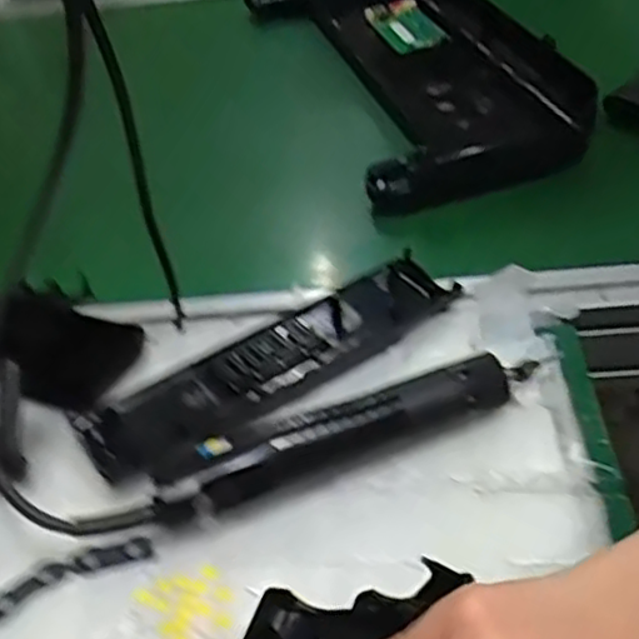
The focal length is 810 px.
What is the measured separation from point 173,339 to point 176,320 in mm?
14

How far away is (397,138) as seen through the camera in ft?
2.40

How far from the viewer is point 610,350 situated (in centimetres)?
54.4

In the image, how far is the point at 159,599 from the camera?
0.39 meters

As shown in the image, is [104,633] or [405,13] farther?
[405,13]

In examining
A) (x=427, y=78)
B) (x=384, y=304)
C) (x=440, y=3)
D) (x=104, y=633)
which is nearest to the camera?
(x=104, y=633)

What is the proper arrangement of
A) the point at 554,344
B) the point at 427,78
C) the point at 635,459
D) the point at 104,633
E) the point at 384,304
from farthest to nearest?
the point at 635,459, the point at 427,78, the point at 384,304, the point at 554,344, the point at 104,633

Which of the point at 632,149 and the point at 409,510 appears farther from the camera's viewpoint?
the point at 632,149

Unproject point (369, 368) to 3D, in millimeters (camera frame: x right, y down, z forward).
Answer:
(30, 30, 492)

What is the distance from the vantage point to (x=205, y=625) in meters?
0.38

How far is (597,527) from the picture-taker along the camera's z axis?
403mm

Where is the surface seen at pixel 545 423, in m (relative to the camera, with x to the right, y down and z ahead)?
(0.125, 0.058, 0.447)

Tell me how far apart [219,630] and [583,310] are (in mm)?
300

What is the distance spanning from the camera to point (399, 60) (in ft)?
2.67

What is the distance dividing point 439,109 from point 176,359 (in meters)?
0.37

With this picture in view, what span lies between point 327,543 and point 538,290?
23.0 cm

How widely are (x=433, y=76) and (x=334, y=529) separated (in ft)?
1.67

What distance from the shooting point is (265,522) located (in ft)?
1.33

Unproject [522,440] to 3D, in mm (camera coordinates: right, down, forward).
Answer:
(110, 66, 437)

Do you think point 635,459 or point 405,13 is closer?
point 405,13

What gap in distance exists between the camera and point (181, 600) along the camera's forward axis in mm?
389

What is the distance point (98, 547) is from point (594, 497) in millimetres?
253

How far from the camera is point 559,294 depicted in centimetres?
52.9
